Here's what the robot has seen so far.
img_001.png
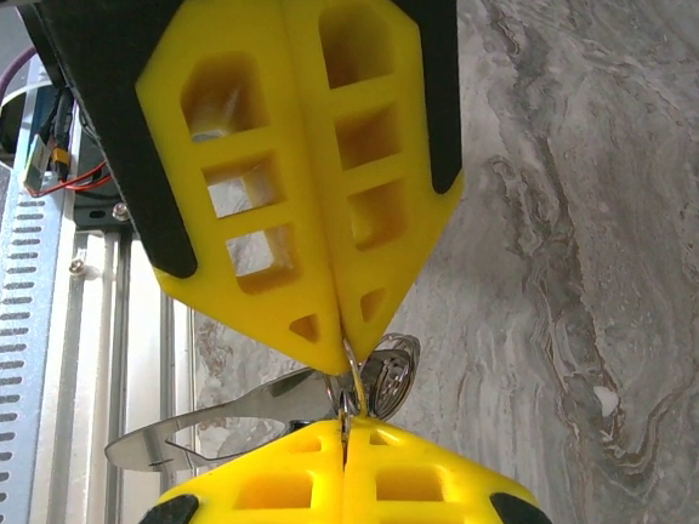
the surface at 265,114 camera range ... 6.3 cm
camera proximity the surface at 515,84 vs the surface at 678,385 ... The surface at 678,385
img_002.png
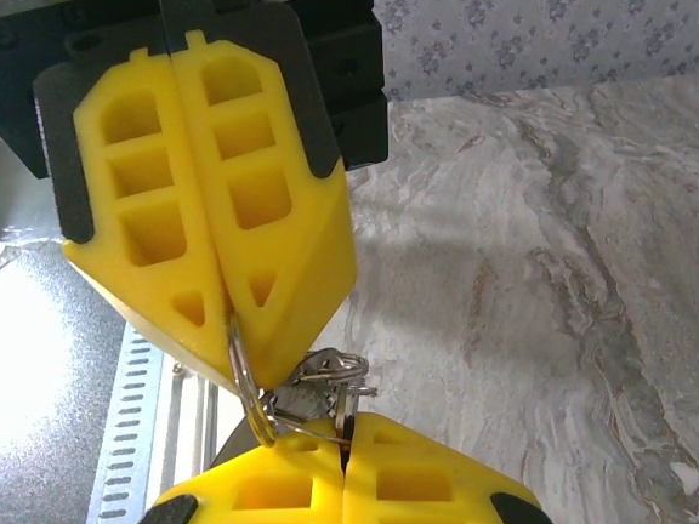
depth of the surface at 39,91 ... 8.7 cm
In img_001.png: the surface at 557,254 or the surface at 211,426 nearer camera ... The surface at 211,426
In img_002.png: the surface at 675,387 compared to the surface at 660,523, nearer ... The surface at 660,523
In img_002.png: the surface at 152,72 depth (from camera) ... 8.8 cm
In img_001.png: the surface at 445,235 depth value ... 39.1 cm
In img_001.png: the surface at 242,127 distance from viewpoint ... 7.3 cm
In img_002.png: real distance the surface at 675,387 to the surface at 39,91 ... 45.2 cm
